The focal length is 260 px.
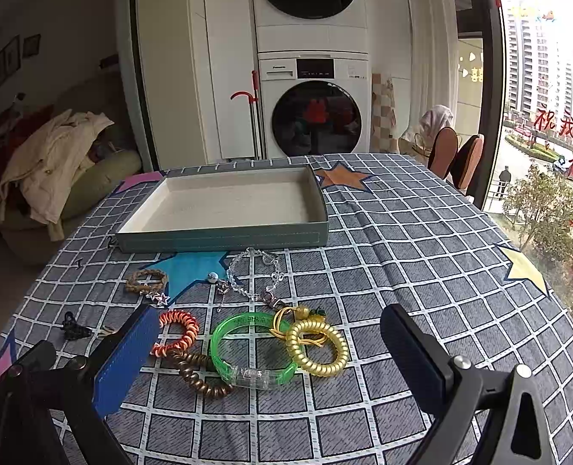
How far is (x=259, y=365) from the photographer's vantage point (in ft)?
0.644

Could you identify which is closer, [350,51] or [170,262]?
[170,262]

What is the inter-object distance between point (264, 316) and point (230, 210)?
22.4 cm

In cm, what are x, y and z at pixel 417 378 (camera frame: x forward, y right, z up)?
(7.2, 4.6, -4.9)

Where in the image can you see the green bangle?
(252, 350)

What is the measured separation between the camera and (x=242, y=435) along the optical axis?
0.474 ft

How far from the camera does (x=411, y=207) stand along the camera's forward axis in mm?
405

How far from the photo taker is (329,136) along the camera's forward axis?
136.7cm

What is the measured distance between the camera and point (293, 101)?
126.0cm

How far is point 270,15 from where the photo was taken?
3.273 feet

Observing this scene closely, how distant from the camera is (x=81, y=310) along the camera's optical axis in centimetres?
23.3

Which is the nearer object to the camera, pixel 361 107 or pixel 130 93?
pixel 130 93

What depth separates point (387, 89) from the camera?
4.174 ft

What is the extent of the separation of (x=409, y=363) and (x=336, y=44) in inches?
56.77

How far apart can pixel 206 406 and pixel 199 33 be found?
1.399 meters

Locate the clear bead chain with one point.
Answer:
[252,276]

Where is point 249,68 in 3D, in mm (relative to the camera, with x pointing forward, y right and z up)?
(1185, -181, 871)

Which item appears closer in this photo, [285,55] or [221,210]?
[221,210]

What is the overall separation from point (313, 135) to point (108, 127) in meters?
1.120
